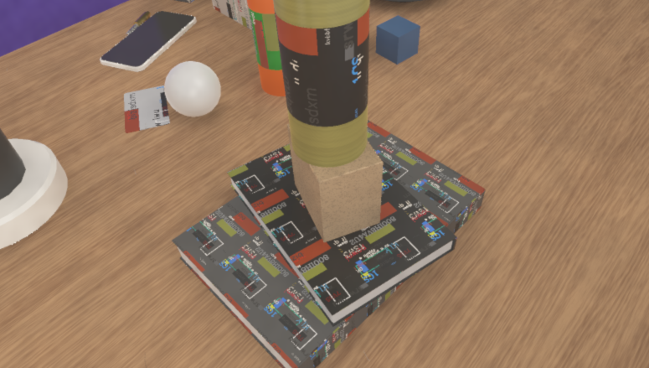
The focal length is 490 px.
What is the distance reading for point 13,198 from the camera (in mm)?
485

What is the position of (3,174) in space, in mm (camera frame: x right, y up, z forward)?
(-312, 9, 479)

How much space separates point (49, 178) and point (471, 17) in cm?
62.2

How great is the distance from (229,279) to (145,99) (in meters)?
0.338

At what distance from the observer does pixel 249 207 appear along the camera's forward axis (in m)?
0.464

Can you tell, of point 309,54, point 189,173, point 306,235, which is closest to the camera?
point 309,54

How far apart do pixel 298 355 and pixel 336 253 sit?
0.282 feet

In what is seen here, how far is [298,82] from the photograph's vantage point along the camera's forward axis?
0.320 metres

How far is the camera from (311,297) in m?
0.399

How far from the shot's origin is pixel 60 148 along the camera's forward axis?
58.7 centimetres

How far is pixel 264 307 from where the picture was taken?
0.396 m

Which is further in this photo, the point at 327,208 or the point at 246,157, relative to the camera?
the point at 246,157

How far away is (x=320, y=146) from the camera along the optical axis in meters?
0.354

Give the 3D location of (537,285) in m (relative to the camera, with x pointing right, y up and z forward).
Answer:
(0.188, -0.089, 0.429)

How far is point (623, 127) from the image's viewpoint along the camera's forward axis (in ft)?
1.850

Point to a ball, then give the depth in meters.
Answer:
(192, 89), 0.568 meters

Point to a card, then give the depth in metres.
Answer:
[146,109], 0.631 metres

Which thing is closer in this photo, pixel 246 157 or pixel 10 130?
pixel 246 157

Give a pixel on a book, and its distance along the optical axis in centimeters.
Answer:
(347,257), 40.2 centimeters

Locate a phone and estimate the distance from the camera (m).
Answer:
(148, 41), 0.733 m

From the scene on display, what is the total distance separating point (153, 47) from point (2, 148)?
0.302 meters
